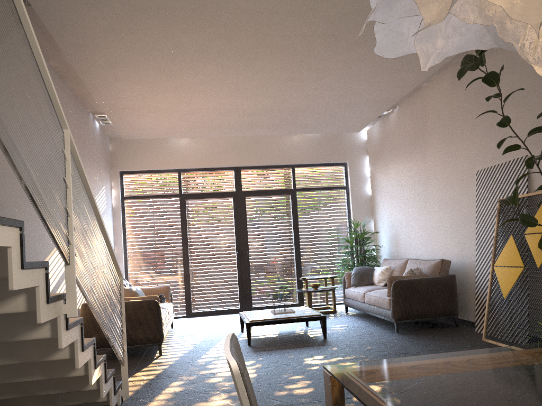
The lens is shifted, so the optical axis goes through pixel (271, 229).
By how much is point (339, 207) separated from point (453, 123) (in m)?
3.61

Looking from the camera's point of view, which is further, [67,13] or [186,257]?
[186,257]

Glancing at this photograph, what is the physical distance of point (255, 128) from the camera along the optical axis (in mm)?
8530

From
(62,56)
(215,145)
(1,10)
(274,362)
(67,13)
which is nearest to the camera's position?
(1,10)

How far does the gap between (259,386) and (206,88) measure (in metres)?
4.02

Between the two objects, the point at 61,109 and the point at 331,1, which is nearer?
the point at 61,109

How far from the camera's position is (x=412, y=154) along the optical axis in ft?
25.4

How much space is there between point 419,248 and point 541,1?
23.2ft

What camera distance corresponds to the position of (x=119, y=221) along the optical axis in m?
8.90

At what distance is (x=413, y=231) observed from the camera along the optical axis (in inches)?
309

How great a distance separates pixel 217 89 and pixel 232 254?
3.83 meters

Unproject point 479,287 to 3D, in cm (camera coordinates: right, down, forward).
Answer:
(258, 73, 580)

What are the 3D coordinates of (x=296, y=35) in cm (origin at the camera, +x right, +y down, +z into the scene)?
(27, -204, 494)

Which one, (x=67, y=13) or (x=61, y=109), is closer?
(x=61, y=109)

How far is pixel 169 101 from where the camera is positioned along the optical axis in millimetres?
6730

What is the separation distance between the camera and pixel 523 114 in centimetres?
506

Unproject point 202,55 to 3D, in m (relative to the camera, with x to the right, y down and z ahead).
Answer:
(-0.77, -1.95, 5.27)

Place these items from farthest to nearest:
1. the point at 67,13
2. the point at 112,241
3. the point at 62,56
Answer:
the point at 112,241 → the point at 62,56 → the point at 67,13

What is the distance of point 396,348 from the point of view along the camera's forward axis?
5229 mm

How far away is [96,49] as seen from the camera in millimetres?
4962

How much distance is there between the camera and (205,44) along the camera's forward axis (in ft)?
16.4

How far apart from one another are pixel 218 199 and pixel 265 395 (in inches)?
235

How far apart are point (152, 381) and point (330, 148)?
6.43m
